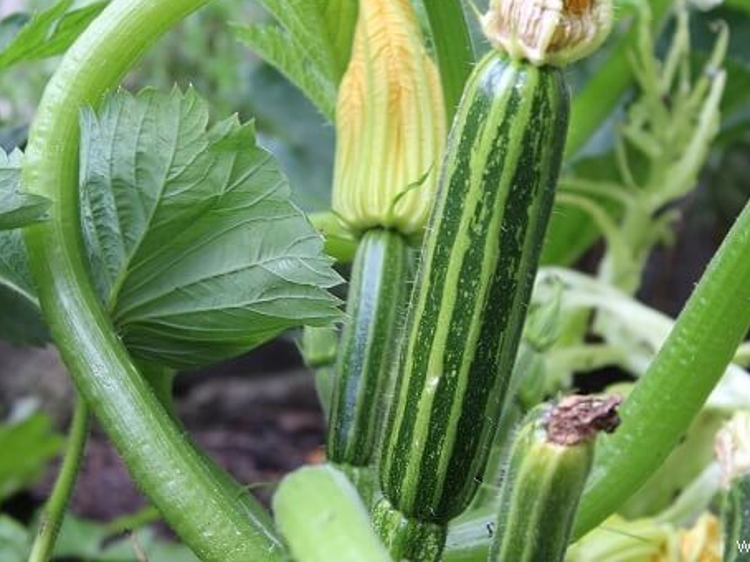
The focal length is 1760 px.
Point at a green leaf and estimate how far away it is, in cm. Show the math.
Position in the image: (194, 232)
Edge pixels: (104, 103), (270, 338)
Size in pixels = √((270 − 104)² + (338 − 103)²) = 288 px
Physical size ≈ 9.3 cm
Depth = focal length × physical size / size in pixels = 1760 × 9.3 / 288 = 56.8 cm
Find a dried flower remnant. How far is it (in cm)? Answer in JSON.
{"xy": [550, 0], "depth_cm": 49.1}
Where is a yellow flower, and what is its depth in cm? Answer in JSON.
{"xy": [385, 109], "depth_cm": 60.4}
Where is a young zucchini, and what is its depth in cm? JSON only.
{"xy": [484, 237], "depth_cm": 49.8}
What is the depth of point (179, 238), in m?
0.58
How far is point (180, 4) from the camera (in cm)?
57.9
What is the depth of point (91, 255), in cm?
57.7
